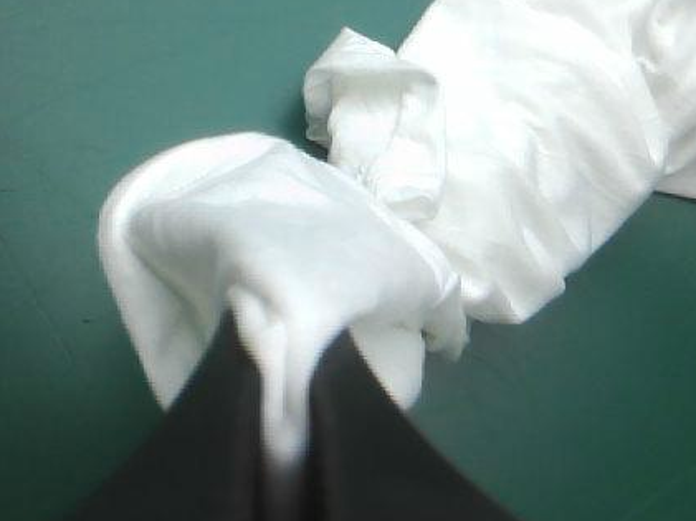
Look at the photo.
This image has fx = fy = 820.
left shift needed to align gripper with the T-shirt at pixel (552, 126)?
(1) No
(2) Yes
1
How far is it, along the gripper's heading, from the fingertips to the T-shirt at pixel (552, 126)?
(1) 217 millimeters
(2) 87 millimeters
(3) 342 millimeters
(4) 137 millimeters
1
